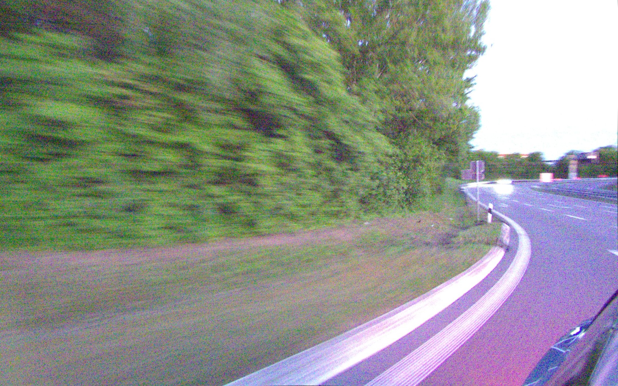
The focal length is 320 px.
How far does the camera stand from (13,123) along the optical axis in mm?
5236

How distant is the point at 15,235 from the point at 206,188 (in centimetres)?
319

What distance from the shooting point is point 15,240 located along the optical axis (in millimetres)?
5275

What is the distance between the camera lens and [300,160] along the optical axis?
884 cm

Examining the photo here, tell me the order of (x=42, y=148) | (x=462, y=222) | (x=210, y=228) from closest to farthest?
1. (x=42, y=148)
2. (x=210, y=228)
3. (x=462, y=222)

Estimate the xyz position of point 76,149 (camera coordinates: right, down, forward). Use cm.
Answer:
(-399, -68, 558)

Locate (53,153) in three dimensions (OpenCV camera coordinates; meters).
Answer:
(-4.48, -0.61, 5.69)

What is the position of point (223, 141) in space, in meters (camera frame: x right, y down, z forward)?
(-1.94, -1.10, 7.60)

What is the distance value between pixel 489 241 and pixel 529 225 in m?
5.87

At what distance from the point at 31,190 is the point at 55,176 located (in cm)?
104

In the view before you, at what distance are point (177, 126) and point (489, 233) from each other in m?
9.84

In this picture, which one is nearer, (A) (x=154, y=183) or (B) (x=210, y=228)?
(A) (x=154, y=183)

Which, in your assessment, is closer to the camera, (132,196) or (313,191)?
(132,196)

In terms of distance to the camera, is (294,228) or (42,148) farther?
(294,228)

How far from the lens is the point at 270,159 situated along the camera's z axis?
24.8ft

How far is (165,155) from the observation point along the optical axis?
7.04 meters

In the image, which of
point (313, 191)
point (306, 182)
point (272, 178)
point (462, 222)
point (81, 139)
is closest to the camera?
point (81, 139)

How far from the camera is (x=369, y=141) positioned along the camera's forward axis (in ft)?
32.6

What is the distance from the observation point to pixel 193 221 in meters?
6.56

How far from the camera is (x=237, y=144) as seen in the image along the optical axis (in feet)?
26.1

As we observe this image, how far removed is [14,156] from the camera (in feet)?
17.7

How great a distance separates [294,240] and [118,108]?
15.5 ft

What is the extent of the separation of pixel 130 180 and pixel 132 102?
1736 millimetres
